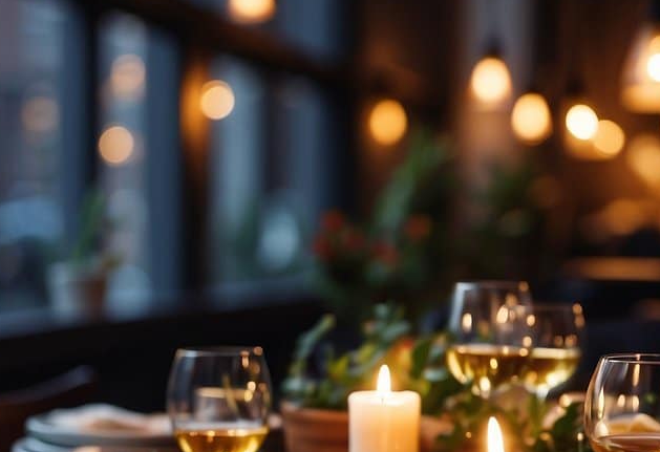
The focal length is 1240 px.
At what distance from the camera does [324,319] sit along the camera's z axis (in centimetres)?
173

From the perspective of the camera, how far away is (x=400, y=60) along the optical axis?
887 cm

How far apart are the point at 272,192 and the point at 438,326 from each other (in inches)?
157

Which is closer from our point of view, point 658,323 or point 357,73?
point 658,323

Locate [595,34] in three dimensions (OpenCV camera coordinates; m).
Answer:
(2.38, -1.72, 11.46)

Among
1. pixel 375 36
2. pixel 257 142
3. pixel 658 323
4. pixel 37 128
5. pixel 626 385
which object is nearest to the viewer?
pixel 626 385

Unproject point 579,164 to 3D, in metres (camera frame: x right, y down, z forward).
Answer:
(2.27, -0.56, 11.55)

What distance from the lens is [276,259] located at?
7286mm

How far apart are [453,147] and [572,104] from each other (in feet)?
16.1

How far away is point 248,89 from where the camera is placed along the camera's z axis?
6915 mm

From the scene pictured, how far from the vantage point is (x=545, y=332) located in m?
1.71

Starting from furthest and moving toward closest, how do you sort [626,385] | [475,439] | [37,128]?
[37,128] → [475,439] → [626,385]

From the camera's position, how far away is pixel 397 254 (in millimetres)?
5926

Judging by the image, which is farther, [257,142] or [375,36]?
[375,36]

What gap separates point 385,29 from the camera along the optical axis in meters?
8.60

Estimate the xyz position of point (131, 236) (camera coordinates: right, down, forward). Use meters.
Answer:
(-0.91, 0.05, 5.68)

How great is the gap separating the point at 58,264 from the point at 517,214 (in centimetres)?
416

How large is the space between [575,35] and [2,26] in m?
6.46

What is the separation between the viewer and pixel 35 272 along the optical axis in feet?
16.3

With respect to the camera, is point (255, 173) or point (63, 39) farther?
point (255, 173)

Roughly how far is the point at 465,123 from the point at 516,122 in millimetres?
5023

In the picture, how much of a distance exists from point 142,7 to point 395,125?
235cm

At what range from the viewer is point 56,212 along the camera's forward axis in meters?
5.02
